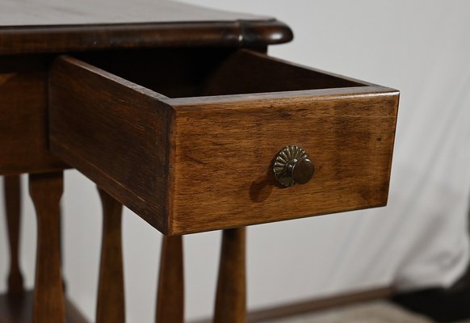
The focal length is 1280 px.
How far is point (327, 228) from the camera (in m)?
1.80
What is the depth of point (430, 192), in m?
1.88
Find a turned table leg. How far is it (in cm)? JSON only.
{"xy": [13, 232], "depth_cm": 140.6}
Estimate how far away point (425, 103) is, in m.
1.79
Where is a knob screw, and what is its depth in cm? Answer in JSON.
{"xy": [292, 166], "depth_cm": 85.4}
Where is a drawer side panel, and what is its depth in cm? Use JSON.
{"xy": [112, 135], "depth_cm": 89.6}
